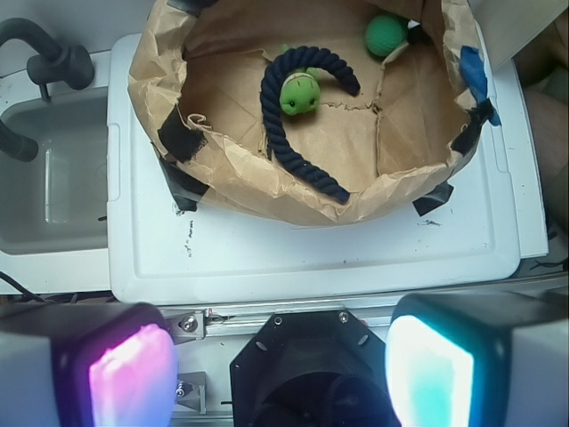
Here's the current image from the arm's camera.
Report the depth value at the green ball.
around 10.5 inches
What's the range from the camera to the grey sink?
around 14.9 inches
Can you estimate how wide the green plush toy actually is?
around 1.4 inches
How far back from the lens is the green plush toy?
around 10.1 inches
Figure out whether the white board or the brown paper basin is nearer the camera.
the brown paper basin
